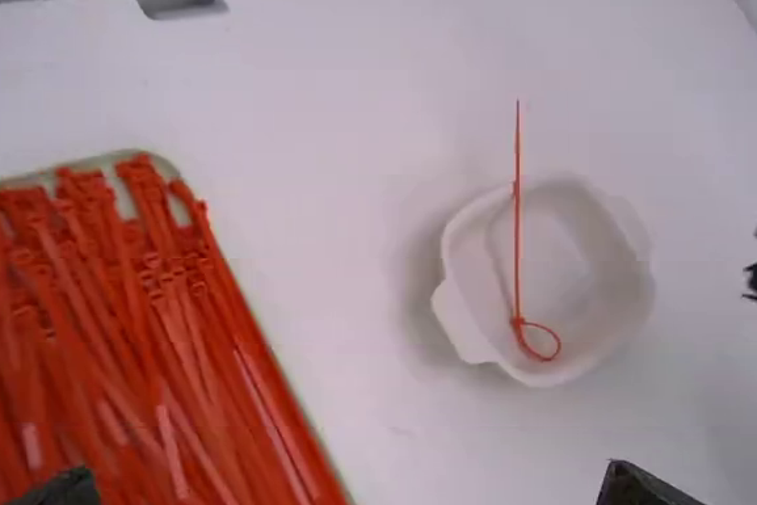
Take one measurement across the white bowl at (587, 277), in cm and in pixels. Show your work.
Real size ~ 15.2 cm
Opposite edges: (494, 190), (593, 366)
Size in pixels = sqrt((593 - 494)**2 + (366 - 190)**2) = 202 px
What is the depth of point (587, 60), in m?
0.56
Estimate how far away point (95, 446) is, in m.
0.27
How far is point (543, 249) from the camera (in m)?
0.44
